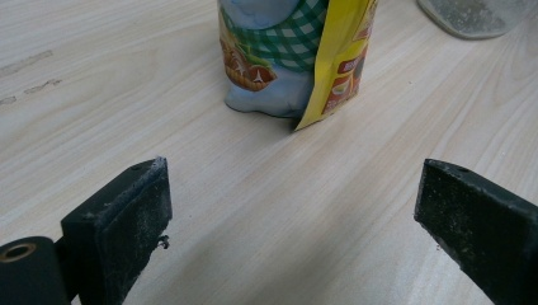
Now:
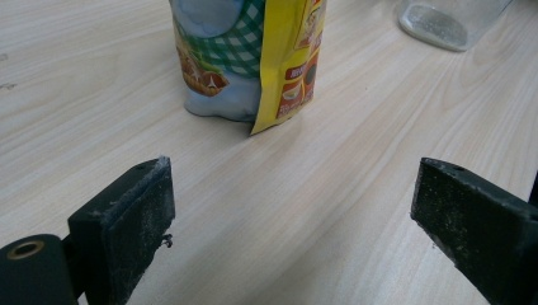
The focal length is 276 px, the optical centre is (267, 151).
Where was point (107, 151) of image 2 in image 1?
[150, 147]
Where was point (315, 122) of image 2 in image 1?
[358, 118]
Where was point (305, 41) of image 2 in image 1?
[363, 32]
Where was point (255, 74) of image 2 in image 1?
[307, 67]
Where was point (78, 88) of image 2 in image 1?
[119, 83]
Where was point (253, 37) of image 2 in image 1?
[309, 28]
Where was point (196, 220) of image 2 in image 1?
[241, 219]
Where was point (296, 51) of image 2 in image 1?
[353, 43]
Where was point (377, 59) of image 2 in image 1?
[420, 50]
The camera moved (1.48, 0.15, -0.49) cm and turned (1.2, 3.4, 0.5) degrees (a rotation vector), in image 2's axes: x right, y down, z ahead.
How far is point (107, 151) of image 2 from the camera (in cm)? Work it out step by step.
In image 1: (150, 147)
Lens distortion: small
Without the rotation = (150, 147) rotated by (-1.2, -3.4, -0.5) degrees = (130, 154)
Disparity in x = 130 - 107 = 23 px
Pixels from centre = 130 - 267 = -137 px
Depth = (focal length · move right - pixels from centre · move ahead) / disparity = (276 · 1.48 - (-137) · (-0.49)) / 23 = (408.48 - 67.13) / 23 = 341.35 / 23 = 14.8 cm
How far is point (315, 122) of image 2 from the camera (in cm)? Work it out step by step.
In image 1: (358, 118)
Lens distortion: small
Without the rotation = (358, 118) rotated by (-1.2, -3.4, -0.5) degrees = (340, 124)
Disparity in x = 340 - 315 = 25 px
Pixels from centre = 340 - 267 = 73 px
Depth = (focal length · move right - pixels from centre · move ahead) / disparity = (276 · 1.48 - 73 · (-0.49)) / 25 = (408.48 - (-35.77)) / 25 = 444.25 / 25 = 17.8 cm
